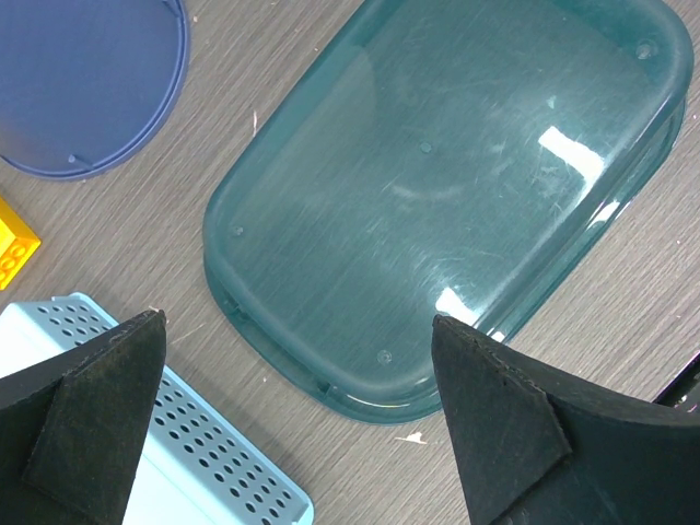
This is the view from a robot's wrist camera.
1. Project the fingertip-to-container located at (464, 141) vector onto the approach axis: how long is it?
6.1 in
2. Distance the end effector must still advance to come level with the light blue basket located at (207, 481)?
0.4 in
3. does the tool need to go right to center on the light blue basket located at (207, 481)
no
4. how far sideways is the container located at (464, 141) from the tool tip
3.9 in right
